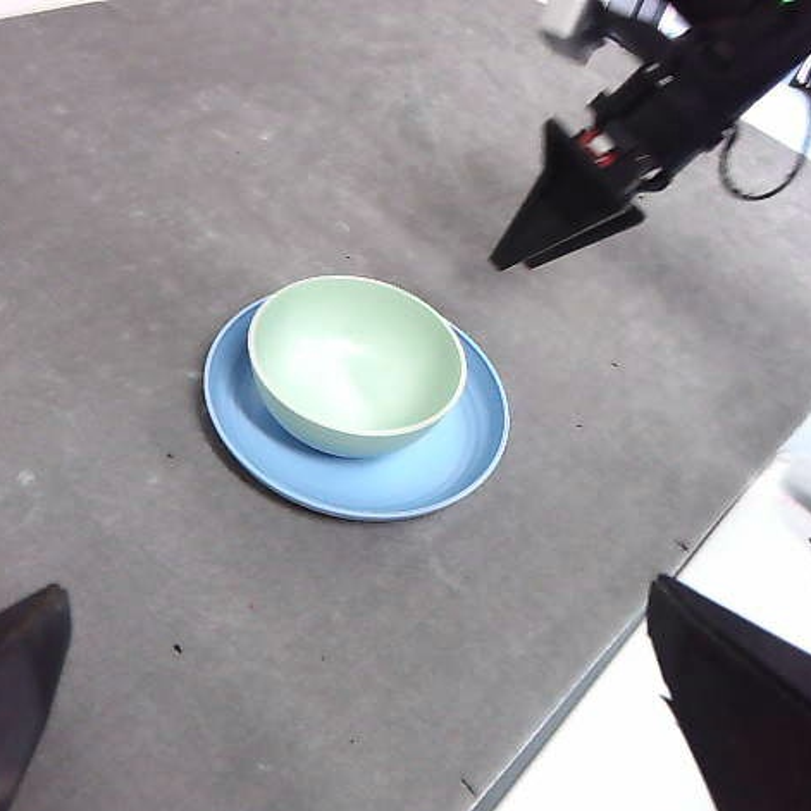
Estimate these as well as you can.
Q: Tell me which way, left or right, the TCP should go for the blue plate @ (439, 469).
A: Right
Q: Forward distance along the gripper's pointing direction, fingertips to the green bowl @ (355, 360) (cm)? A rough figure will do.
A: 42 centimetres
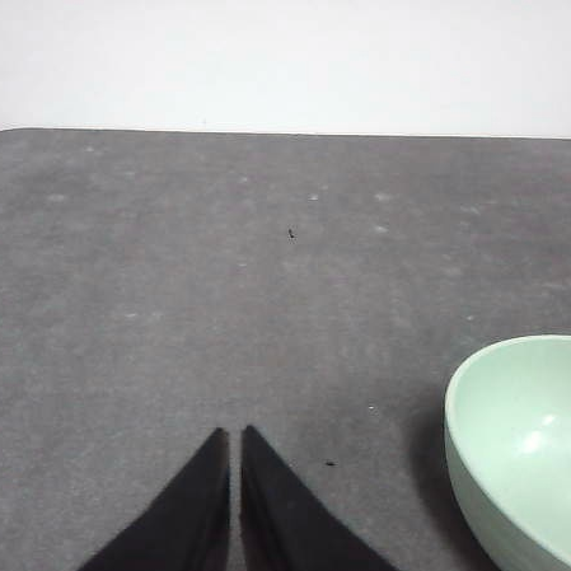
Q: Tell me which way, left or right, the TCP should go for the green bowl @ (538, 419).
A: Right
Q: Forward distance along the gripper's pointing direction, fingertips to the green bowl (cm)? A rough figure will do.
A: 13 centimetres
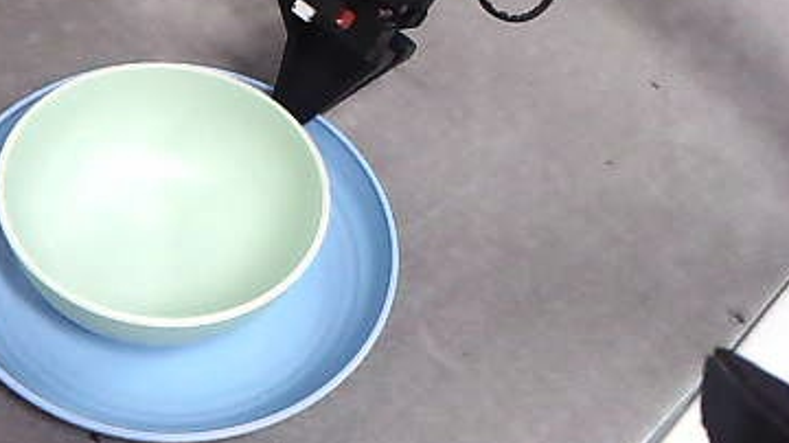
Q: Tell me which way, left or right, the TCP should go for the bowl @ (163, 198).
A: Left
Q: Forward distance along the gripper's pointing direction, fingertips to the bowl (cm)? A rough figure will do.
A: 33 centimetres
